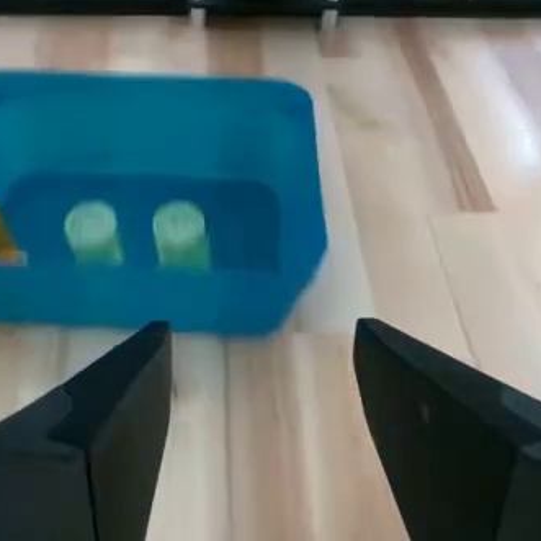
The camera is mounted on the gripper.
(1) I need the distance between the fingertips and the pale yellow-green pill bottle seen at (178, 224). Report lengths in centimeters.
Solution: 13 cm
